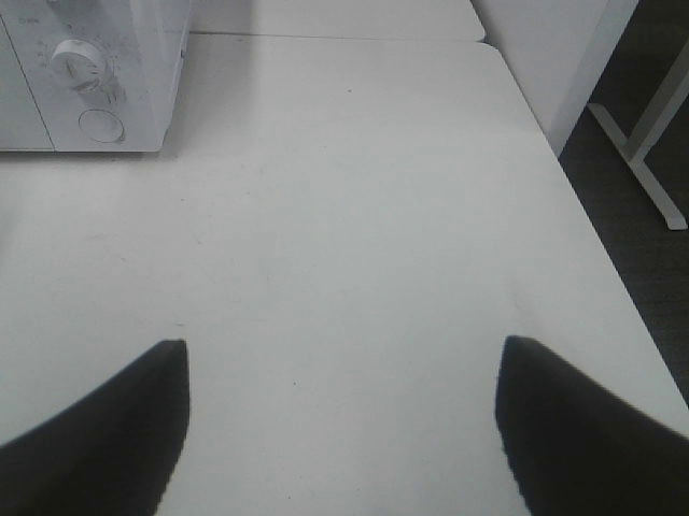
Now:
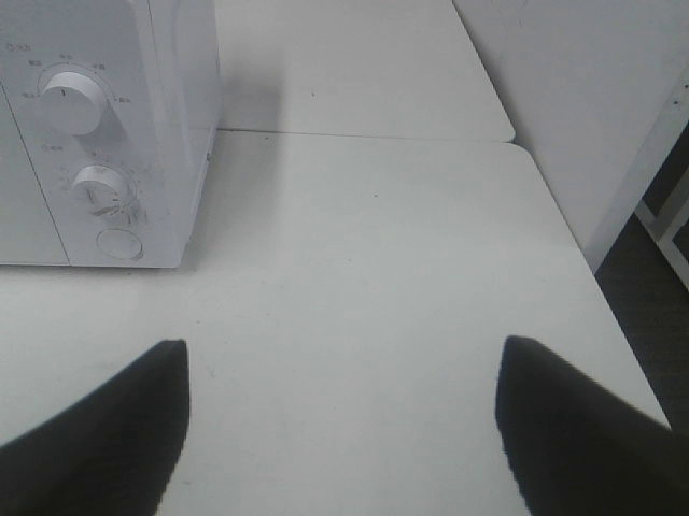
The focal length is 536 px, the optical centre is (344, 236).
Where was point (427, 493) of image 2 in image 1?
[398, 331]
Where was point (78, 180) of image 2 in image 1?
[56, 53]
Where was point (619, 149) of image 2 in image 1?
[579, 29]
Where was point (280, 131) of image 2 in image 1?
[253, 33]
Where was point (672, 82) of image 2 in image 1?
out of view
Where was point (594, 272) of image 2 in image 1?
[558, 157]
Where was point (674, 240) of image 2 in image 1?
[645, 159]
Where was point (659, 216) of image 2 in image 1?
[630, 137]
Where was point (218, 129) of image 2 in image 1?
[191, 31]
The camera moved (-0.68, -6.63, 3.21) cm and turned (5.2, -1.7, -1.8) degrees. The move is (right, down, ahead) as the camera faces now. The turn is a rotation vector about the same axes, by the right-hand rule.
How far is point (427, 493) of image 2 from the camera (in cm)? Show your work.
Same point in image 1: (398, 331)
Lens distortion: small
Without the rotation = (398, 331) rotated by (-5.2, 1.7, 1.8) degrees = (412, 385)
Shift in y = 385 − 493 = -108 px
Pixels from centre = 385 − 236 = 149 px
Depth = (focal length × move down − pixels from centre × move ahead) / shift = (536 × (-6.63) − 149 × 3.21) / (-108) = (-3553.68 − 478.29) / (-108) = -4031.97 / (-108) = 37.3 cm
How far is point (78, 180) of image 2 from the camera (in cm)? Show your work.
Same point in image 1: (56, 53)
Lens distortion: small
Without the rotation = (56, 53) rotated by (-5.2, 1.7, 1.8) degrees = (88, 100)
Shift in y = 100 − 180 = -80 px
Pixels from centre = 100 − 236 = -136 px
Depth = (focal length × move down − pixels from centre × move ahead) / shift = (536 × (-6.63) − (-136) × 3.21) / (-80) = (-3553.68 − (-436.56)) / (-80) = -3117.12 / (-80) = 39.0 cm
